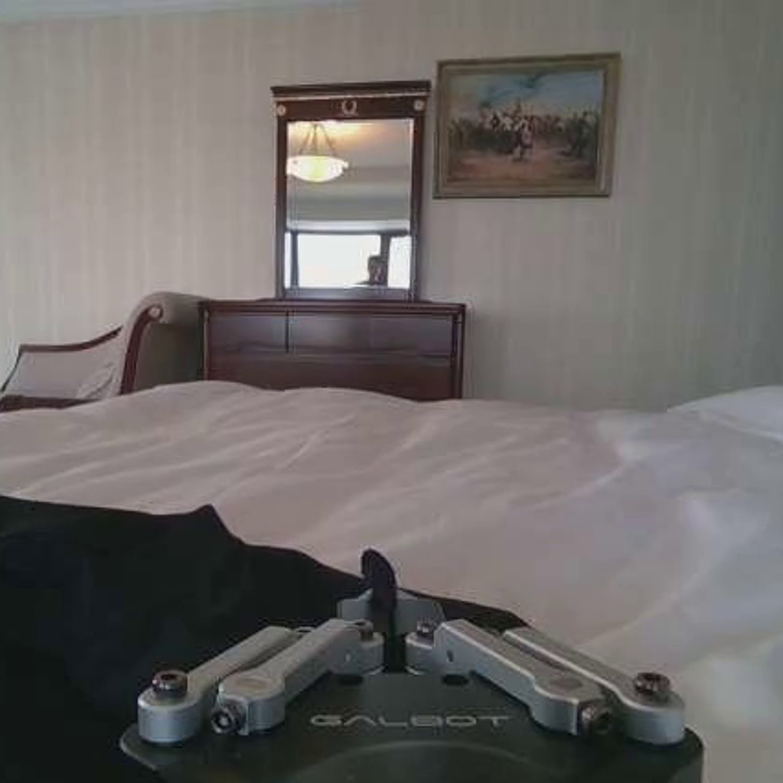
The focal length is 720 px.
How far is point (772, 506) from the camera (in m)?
0.597
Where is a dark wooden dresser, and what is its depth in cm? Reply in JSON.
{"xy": [392, 348], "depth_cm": 305.9}
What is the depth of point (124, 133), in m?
3.614
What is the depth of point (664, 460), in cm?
78.1
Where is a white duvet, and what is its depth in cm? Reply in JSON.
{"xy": [745, 543], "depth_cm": 50.8}
